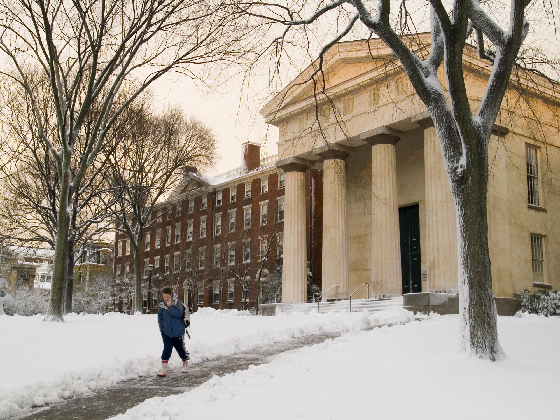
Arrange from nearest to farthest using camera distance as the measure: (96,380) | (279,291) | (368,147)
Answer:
(96,380)
(368,147)
(279,291)

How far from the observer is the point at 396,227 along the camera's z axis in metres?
25.8

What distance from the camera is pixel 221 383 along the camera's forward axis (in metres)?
8.38

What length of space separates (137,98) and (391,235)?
14414mm

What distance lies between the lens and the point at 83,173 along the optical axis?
19344mm

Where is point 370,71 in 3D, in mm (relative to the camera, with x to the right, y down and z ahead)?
(4115, -6330, 26156)

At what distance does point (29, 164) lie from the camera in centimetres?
2856

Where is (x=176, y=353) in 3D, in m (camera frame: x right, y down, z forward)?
(-2.16, 3.00, 12.00)

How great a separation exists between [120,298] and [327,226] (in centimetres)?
4546

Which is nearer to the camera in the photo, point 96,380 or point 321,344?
point 96,380

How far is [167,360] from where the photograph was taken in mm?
10016

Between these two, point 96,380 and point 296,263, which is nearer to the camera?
point 96,380

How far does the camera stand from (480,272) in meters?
8.77

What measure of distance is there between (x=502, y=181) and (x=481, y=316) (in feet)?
59.6

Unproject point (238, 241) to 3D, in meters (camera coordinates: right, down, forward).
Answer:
(-3.77, 2.87, 52.22)

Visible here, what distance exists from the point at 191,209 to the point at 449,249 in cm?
4131

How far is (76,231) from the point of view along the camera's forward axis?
29391 millimetres

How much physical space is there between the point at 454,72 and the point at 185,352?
6.61 m

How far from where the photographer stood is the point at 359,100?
92.7ft

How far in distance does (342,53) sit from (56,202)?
16.8 meters

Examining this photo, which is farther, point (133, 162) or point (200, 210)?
point (200, 210)

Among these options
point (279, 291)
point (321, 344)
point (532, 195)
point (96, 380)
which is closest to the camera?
point (96, 380)

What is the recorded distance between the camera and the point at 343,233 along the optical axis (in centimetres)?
2862
